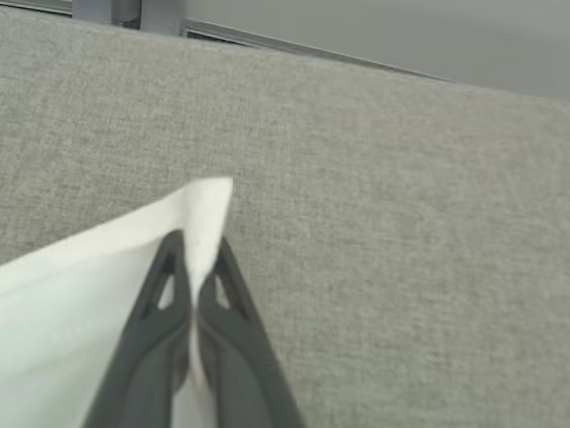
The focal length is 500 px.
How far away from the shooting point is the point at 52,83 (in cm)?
14.5

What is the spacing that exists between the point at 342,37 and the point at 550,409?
423 mm

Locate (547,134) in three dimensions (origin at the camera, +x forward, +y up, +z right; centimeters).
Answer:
(18.6, 2.8, 8.9)

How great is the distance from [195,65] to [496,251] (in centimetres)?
11.0

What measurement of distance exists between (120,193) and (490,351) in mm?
108

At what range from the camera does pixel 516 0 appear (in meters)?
0.445

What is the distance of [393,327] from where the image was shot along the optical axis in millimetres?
136

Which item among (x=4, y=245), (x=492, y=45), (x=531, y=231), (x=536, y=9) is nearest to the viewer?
(x=4, y=245)

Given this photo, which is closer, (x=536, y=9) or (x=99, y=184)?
(x=99, y=184)

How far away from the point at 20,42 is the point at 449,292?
0.154m

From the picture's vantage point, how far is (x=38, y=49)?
15.2 centimetres

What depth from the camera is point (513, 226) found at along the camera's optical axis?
6.29 inches

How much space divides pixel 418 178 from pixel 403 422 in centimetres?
7.2

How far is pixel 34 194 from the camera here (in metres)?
0.126

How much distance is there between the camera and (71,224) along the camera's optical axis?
0.124 metres

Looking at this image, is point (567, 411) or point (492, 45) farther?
point (492, 45)

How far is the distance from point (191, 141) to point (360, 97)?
2.49 inches

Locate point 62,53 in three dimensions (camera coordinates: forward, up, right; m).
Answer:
(0.153, 0.054, -0.073)

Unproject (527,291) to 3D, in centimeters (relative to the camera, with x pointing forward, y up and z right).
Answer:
(15.0, -2.2, 6.7)

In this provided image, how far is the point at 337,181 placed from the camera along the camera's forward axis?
0.500 feet

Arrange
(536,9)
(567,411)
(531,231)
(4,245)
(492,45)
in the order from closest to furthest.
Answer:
(4,245) < (567,411) < (531,231) < (536,9) < (492,45)

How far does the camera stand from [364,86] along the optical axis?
17.9 centimetres
